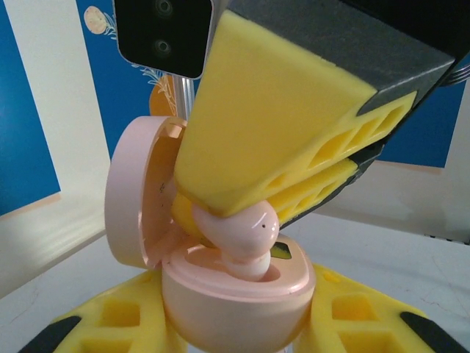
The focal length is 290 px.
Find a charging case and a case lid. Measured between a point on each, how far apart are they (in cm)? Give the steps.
Charging case: at (222, 312), depth ≈ 6.0 cm
Case lid: at (142, 233), depth ≈ 7.2 cm
Offset across the image ≈ 2.5 cm
Depth offset = 7.2 - 6.0 = 1.2 cm
Distance = √(offset across the image² + depth offset²) = √(2.5² + 1.2²) = 2.8 cm
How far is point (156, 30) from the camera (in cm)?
12.7
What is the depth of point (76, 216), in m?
0.600
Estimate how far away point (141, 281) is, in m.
0.079
